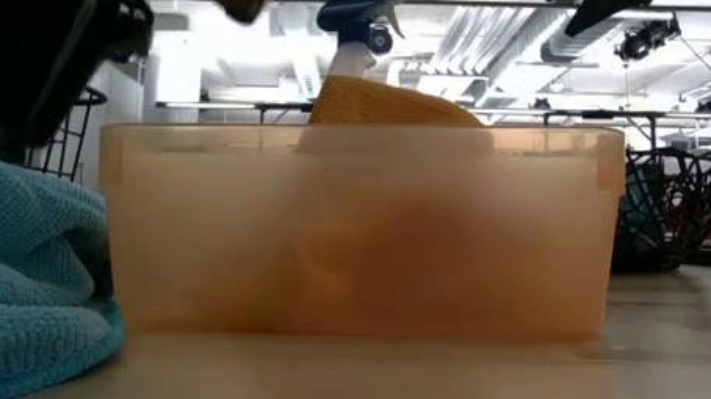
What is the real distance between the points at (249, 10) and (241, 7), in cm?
0.4
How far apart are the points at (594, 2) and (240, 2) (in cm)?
45.0
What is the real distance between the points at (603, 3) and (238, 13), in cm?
44.6
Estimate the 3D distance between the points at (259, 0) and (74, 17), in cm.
7.8
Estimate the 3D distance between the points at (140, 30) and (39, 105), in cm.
7.4
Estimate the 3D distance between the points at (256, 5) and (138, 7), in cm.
8.1
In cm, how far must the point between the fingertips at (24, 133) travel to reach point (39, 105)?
2.3
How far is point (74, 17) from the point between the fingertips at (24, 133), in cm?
5.3
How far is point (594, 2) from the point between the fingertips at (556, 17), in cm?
5.8
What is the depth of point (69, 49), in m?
0.188
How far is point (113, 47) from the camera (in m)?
0.244
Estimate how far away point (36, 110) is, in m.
0.184
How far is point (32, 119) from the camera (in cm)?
18.4
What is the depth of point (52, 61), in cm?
18.1
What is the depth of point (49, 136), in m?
0.218
